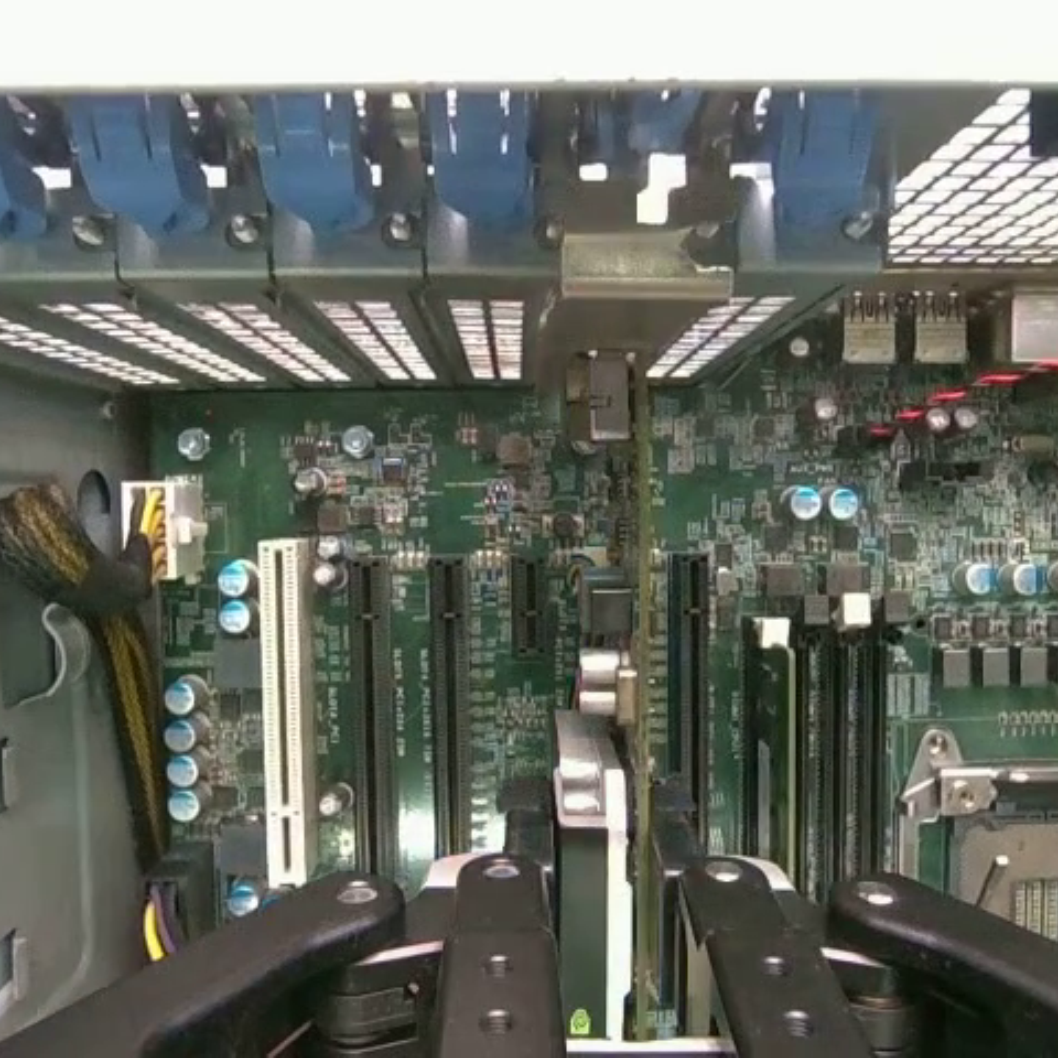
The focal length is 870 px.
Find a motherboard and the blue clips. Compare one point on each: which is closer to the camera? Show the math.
Motherboard: at (486, 664), depth ≈ 22.6 cm
Blue clips: at (316, 155), depth ≈ 9.9 cm
Comparison: 9.9 < 22.6
Closer to the camera: blue clips
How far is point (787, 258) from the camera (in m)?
0.116
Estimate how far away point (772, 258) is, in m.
0.116
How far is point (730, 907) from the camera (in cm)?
10.1
